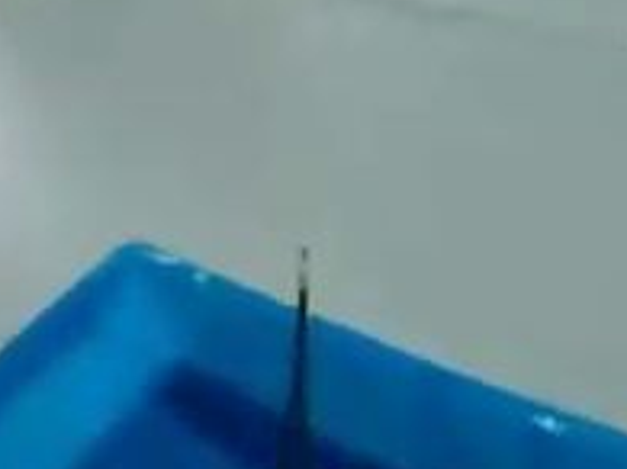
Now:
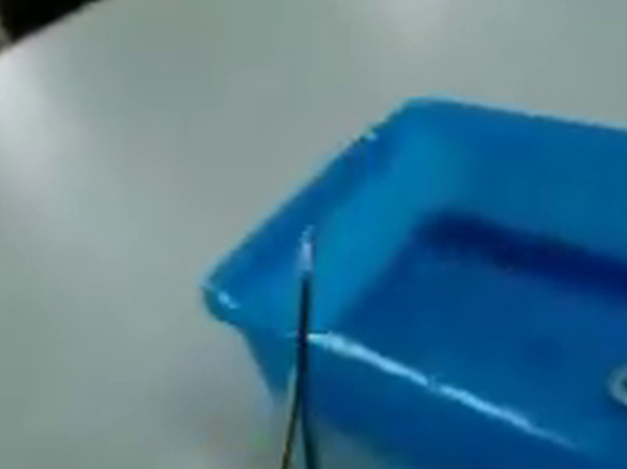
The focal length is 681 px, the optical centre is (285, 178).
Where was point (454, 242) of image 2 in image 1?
[191, 405]
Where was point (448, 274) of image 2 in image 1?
[174, 449]
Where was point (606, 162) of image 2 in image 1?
[344, 366]
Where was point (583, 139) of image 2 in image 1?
[315, 335]
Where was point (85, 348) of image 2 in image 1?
out of view
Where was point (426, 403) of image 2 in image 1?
out of view
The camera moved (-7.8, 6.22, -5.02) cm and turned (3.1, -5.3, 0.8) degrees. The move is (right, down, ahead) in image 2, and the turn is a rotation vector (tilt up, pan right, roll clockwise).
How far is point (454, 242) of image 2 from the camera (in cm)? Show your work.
In image 1: (191, 405)
Lens distortion: too large to triangulate
Estimated depth ≈ 26.5 cm
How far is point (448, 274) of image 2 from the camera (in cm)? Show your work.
In image 1: (174, 449)
Lens distortion: too large to triangulate
Estimated depth ≈ 25.3 cm
